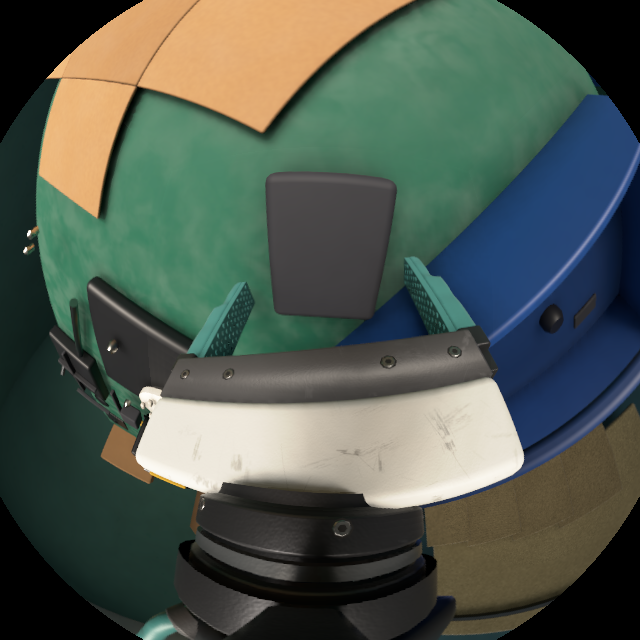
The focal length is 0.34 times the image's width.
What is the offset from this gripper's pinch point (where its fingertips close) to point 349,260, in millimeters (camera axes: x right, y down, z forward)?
(15, -9, -21)

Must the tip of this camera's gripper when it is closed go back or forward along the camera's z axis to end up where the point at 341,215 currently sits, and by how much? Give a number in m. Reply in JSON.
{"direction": "back", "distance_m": 0.038}

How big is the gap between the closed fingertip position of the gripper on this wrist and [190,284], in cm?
12.7

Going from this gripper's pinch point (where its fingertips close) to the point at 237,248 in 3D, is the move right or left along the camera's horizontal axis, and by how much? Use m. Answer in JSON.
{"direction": "left", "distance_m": 0.067}

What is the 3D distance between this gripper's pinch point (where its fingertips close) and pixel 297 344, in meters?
0.092

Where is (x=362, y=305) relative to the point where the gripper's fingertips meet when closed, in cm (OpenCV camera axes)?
(2.6, 1.8, 0.0)

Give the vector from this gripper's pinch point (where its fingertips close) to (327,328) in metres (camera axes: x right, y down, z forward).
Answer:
(0.004, 0.035, 0.055)

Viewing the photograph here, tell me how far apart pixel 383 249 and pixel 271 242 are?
67 millimetres

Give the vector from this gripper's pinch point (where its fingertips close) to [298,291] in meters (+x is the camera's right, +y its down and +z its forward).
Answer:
(-0.017, 0.009, -0.005)

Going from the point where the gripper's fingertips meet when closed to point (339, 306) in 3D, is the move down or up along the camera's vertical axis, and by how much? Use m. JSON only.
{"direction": "down", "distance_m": 0.018}

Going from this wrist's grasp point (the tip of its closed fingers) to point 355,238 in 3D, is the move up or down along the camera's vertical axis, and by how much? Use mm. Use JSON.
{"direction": "up", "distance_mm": 20}

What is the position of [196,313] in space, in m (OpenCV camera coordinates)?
(-0.126, -0.007, 0.201)

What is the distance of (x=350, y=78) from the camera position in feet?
0.248

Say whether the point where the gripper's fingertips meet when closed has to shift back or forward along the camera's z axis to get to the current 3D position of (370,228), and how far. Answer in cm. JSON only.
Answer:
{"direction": "back", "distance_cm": 3.4}

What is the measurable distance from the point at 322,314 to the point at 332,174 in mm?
94

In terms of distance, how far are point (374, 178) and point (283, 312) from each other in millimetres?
107

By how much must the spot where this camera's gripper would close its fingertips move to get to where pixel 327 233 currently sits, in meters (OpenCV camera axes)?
(0.001, -0.022, -0.031)

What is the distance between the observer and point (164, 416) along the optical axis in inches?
2.16

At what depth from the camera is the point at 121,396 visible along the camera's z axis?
1.314 feet

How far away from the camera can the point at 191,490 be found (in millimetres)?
1388
